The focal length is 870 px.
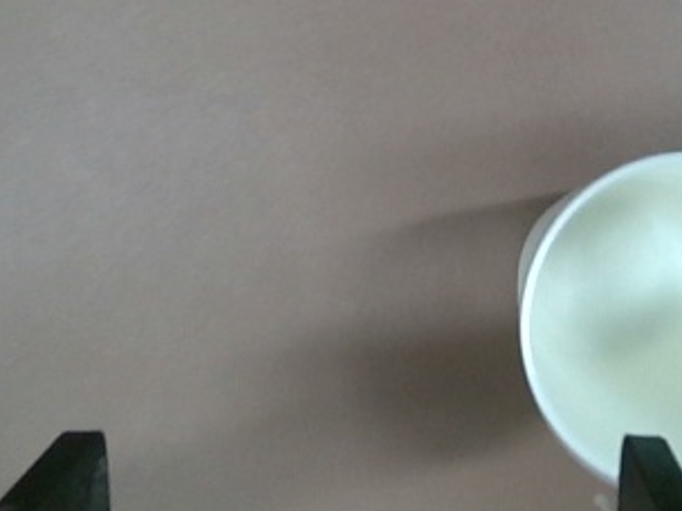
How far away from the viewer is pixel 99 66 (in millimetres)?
276

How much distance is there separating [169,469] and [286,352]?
0.052 meters

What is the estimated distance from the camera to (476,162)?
10.76 inches

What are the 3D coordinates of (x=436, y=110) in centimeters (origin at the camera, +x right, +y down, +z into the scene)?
(3.0, -4.6, 27.2)

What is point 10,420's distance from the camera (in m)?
0.290

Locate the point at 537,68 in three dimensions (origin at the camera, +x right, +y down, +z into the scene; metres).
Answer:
(0.063, -0.060, 0.269)

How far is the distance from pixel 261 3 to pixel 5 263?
11.5 cm

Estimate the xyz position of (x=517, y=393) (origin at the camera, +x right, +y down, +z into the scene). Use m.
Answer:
(0.057, 0.044, 0.281)

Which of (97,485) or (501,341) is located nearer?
(97,485)

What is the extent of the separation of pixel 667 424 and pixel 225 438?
0.136m

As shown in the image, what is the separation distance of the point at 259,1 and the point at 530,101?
0.302 feet

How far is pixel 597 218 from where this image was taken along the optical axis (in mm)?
254

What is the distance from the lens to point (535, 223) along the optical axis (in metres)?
0.274

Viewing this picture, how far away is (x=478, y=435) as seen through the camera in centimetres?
28.3

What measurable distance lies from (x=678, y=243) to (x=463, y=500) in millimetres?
108

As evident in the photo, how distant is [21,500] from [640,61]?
217 mm

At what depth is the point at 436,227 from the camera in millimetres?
276

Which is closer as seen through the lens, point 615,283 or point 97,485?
point 97,485

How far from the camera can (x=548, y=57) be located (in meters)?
0.268

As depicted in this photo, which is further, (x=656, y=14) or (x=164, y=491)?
(x=164, y=491)

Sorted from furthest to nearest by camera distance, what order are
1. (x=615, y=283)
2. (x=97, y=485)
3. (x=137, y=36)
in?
(x=137, y=36), (x=615, y=283), (x=97, y=485)

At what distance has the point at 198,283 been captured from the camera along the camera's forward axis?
0.925 ft

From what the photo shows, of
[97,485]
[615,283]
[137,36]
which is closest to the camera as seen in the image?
[97,485]
